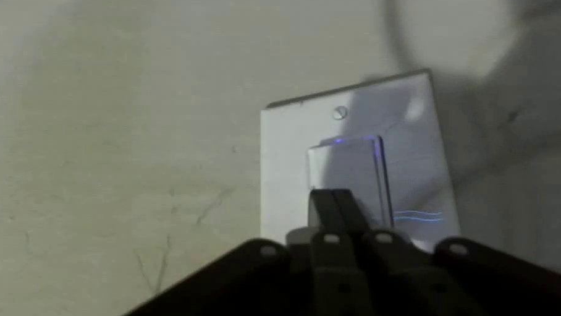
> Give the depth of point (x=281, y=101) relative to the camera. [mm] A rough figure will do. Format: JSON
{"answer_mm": 234}
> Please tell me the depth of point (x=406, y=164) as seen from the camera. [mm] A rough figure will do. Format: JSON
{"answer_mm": 193}
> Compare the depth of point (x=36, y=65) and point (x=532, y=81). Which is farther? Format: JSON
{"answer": "point (x=36, y=65)"}
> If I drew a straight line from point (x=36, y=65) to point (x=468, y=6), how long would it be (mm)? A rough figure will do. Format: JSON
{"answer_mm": 288}
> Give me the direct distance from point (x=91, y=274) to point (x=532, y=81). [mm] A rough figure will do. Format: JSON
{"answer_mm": 224}
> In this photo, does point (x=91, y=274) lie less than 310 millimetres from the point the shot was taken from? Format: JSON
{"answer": true}
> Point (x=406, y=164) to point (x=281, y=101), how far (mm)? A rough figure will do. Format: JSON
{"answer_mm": 73}
